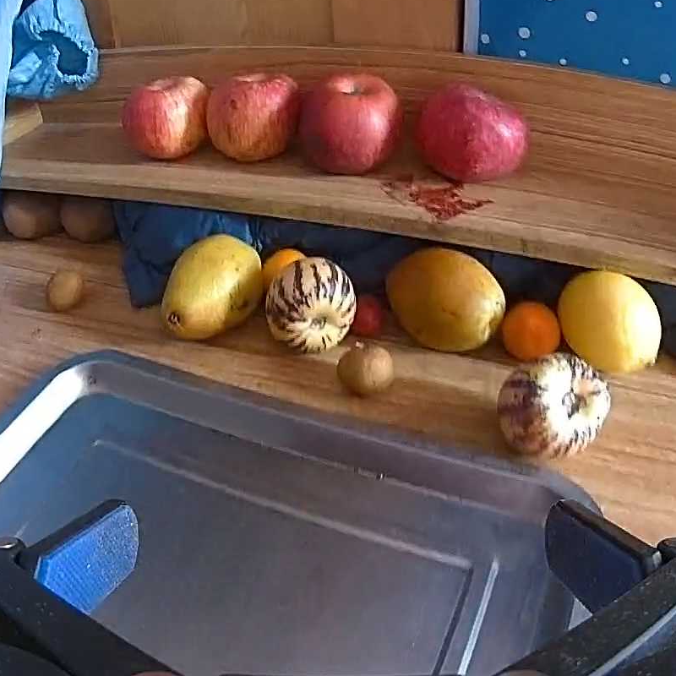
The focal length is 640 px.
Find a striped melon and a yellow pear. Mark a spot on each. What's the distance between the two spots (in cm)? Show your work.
Striped melon: pixel (313, 299), depth: about 33.4 cm
Yellow pear: pixel (214, 291), depth: about 35.1 cm
Offset in the image plane: about 5.7 cm
Depth offset = 35.1 - 33.4 = 1.7 cm
Distance = sqrt(offset in the image plane^2 + depth offset^2) = sqrt(5.7^2 + 1.7^2) = 5.9 cm
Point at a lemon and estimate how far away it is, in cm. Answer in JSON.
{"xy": [608, 314], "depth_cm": 31.9}
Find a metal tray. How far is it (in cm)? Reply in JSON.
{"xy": [308, 543], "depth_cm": 26.7}
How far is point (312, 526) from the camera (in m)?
0.274
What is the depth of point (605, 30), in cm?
34.0
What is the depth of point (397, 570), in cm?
25.4
